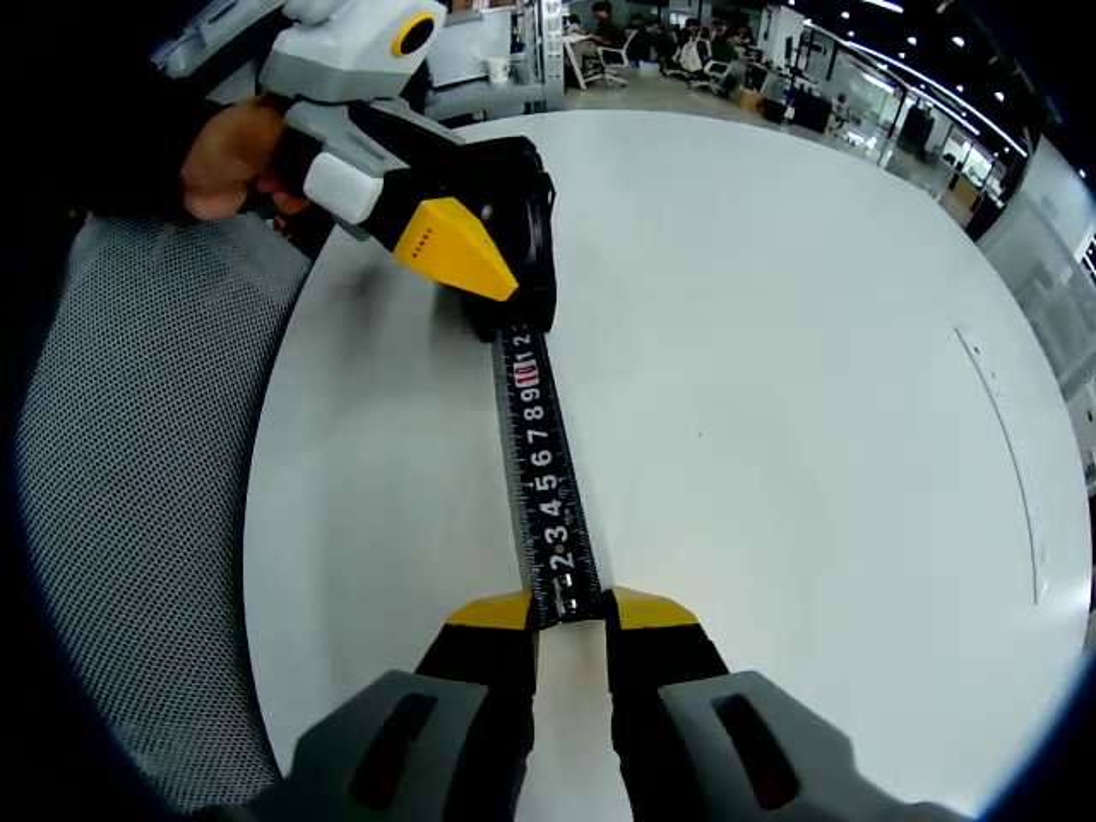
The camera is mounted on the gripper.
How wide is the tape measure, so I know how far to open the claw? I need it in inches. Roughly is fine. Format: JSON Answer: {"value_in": 1}
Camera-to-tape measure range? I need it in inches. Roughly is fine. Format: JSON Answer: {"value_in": 5}
